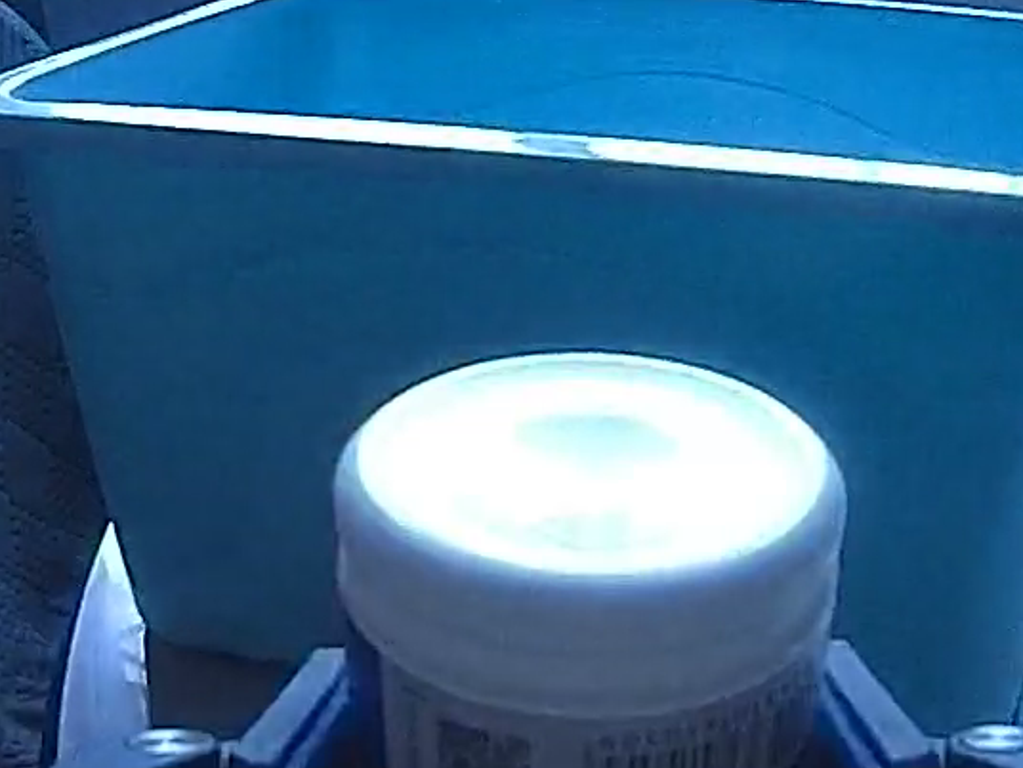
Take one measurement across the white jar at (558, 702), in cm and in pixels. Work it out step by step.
Real span: about 3.3 cm
Edges: (380, 702), (815, 702)
Span in pixels = 815 - 380 = 435 px
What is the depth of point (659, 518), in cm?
9.9
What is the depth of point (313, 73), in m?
0.531
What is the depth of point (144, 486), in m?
0.389
